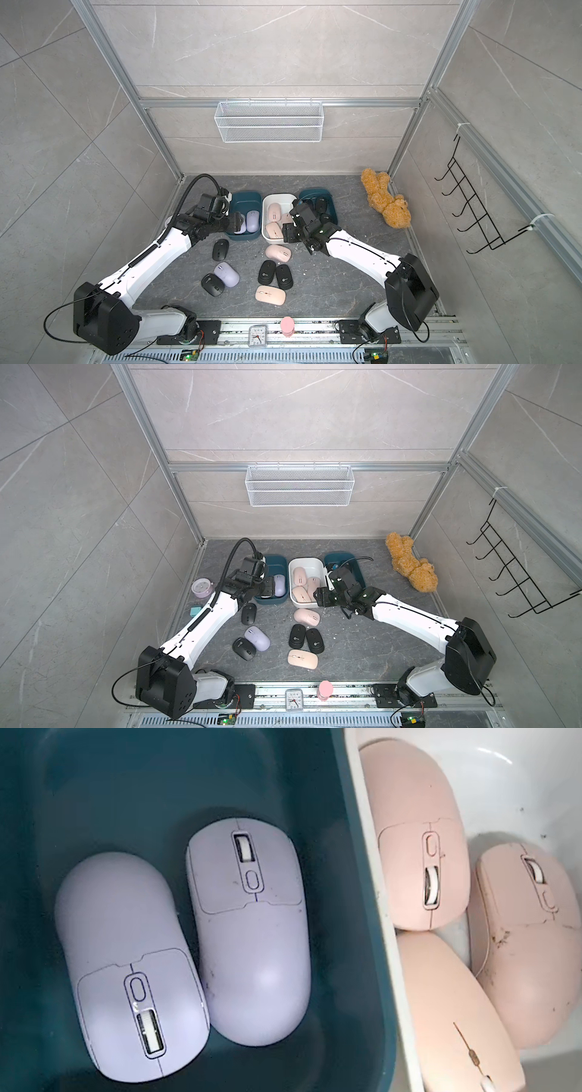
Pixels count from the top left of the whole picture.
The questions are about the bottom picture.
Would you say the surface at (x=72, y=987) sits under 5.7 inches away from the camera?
no
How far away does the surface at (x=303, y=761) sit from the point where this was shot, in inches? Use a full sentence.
The surface at (x=303, y=761) has a depth from the camera of 10.9 inches.
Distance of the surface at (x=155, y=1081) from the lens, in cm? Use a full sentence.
In camera coordinates, the surface at (x=155, y=1081) has a depth of 24.4 centimetres.
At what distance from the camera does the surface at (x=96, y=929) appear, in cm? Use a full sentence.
The z-distance from the camera to the surface at (x=96, y=929) is 22.7 centimetres.
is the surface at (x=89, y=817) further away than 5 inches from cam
yes
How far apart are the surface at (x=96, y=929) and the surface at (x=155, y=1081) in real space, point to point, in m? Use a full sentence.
Going straight from the surface at (x=96, y=929) to the surface at (x=155, y=1081) covers 0.077 metres.
